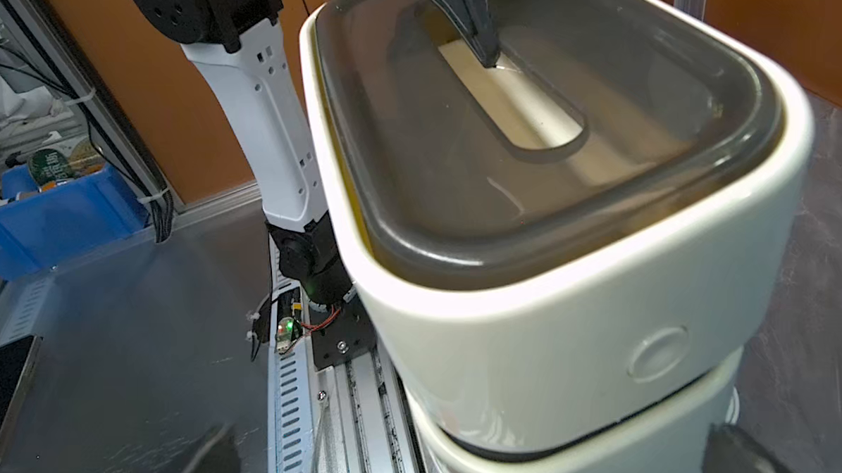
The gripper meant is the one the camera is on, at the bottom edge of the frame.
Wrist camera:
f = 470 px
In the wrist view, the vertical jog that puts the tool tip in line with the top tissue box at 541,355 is 1.8 cm up.
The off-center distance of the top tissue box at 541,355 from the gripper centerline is 1.3 cm right.
